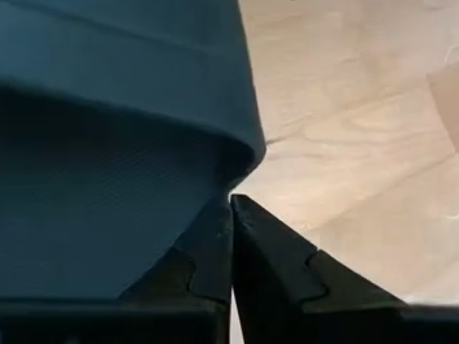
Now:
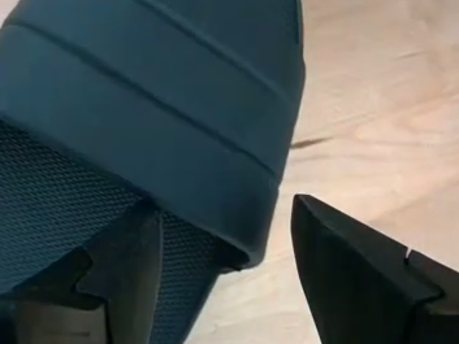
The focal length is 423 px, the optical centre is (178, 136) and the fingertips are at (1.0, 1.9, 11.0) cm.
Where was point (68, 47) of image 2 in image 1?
[17, 4]
